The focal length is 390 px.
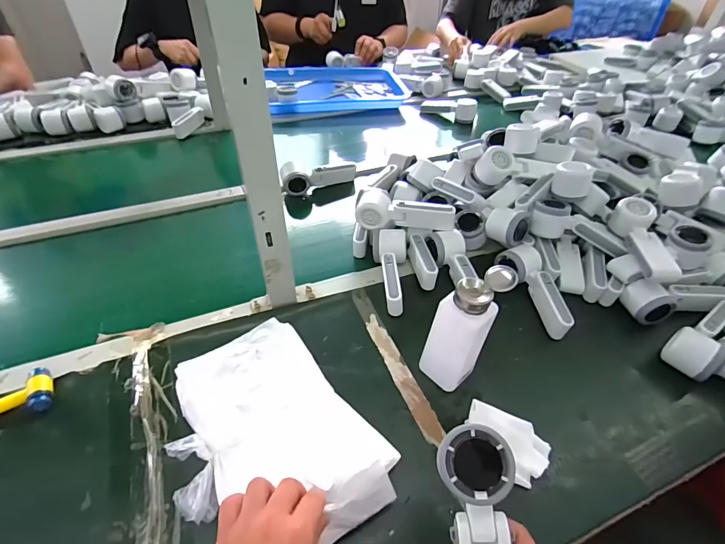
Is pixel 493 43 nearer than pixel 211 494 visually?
No

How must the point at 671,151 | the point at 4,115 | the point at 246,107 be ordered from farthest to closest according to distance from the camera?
the point at 4,115 > the point at 671,151 > the point at 246,107

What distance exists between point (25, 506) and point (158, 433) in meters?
0.177

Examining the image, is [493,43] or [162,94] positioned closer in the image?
[162,94]

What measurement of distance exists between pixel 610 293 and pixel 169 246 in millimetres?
752

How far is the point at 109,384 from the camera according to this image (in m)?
0.511

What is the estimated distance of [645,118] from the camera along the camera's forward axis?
1074 millimetres

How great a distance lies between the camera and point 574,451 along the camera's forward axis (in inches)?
18.62

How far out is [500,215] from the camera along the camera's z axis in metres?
0.649

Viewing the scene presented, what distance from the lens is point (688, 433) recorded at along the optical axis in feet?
1.591

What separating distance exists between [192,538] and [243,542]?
13.9 centimetres

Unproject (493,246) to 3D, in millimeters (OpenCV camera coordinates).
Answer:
(241, -47, 721)

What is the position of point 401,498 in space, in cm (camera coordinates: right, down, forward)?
(4.2, 24.7, 42.7)

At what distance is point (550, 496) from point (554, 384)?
5.90 inches

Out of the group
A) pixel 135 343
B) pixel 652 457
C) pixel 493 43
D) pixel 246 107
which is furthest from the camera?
pixel 493 43

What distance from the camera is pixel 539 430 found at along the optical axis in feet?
1.598

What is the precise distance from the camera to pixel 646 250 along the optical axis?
60.1 centimetres

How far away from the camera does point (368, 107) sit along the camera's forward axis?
3.926 feet

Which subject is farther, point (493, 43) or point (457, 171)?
point (493, 43)

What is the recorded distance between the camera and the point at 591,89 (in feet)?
3.950

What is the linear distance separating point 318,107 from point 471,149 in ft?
1.964

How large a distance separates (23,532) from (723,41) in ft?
6.730

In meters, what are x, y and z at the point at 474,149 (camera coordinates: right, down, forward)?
(0.210, -0.228, 0.731)
